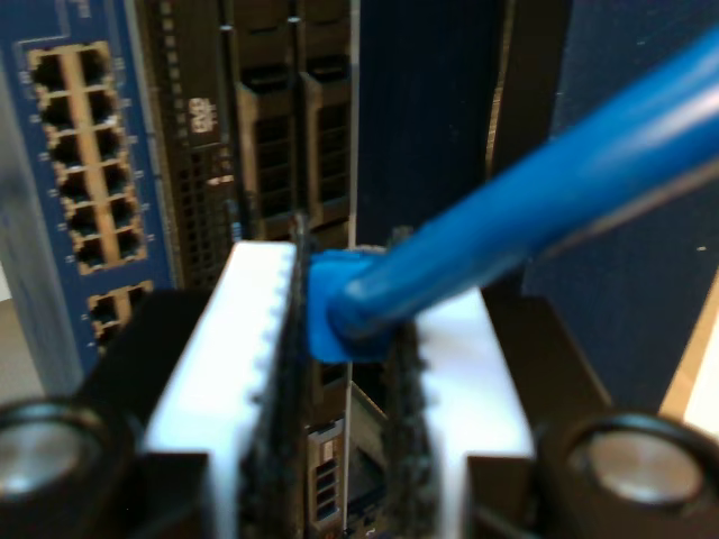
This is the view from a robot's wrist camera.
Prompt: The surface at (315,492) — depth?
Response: The depth is 39.1 cm.

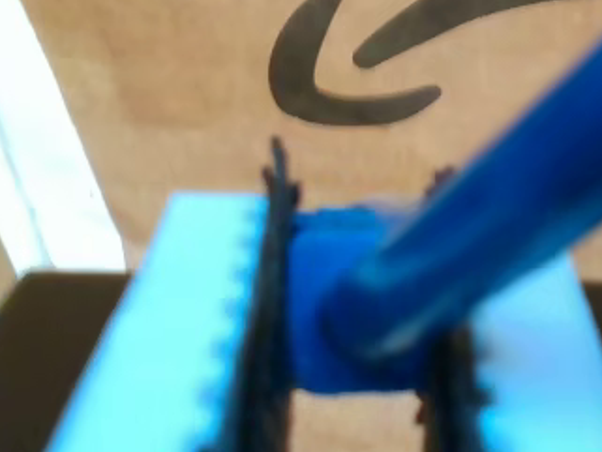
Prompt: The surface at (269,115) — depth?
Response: The depth is 35.1 cm.

